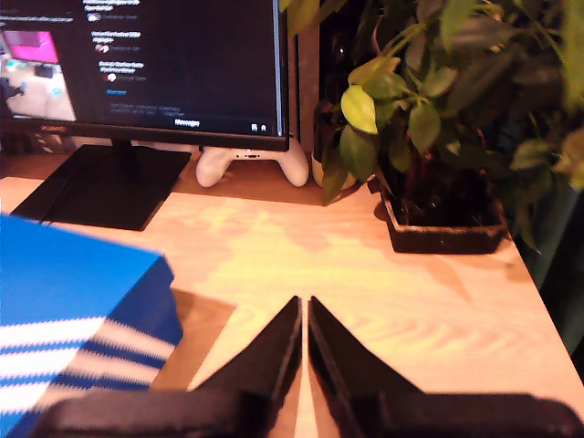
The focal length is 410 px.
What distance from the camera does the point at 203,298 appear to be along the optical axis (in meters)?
0.438

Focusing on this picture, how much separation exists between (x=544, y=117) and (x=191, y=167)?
0.462m

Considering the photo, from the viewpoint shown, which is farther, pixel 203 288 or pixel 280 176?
pixel 280 176

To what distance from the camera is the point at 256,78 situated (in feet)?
1.331

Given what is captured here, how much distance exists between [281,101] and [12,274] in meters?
0.274

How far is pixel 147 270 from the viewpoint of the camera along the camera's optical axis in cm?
31.6

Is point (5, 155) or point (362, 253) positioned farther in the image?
point (5, 155)

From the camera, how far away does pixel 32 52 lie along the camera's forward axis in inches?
17.20

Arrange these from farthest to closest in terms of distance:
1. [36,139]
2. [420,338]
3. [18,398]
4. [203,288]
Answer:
[36,139] → [203,288] → [420,338] → [18,398]

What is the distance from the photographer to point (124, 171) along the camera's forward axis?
0.615 metres

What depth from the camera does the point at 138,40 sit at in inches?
16.02

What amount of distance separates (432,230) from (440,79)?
166 mm

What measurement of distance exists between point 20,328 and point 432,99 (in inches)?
14.15

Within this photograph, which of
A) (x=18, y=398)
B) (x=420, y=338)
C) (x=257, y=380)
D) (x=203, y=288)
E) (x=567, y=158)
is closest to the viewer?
(x=257, y=380)

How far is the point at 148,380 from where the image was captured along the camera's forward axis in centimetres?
35.9

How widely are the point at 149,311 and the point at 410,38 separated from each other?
0.319m

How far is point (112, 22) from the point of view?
401mm

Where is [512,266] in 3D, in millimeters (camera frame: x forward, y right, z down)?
(466, 240, 54)

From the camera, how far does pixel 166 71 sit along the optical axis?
1.379 feet

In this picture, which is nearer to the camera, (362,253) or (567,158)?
(567,158)

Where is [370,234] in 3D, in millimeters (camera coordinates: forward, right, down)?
(512, 90, 19)

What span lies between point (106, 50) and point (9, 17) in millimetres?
105

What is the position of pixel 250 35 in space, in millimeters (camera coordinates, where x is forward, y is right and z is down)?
(383, -43, -169)
